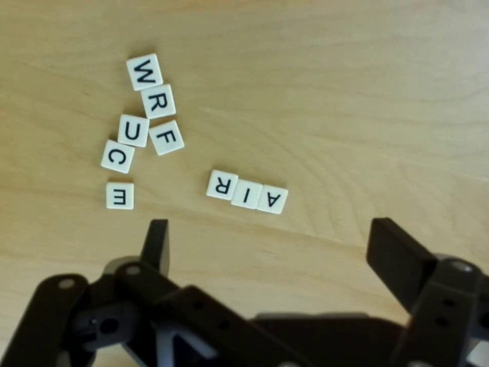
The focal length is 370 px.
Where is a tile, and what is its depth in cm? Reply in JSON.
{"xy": [144, 73], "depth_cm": 22.9}
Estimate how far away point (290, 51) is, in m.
0.232
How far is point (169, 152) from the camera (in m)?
0.251
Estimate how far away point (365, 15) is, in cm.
22.7
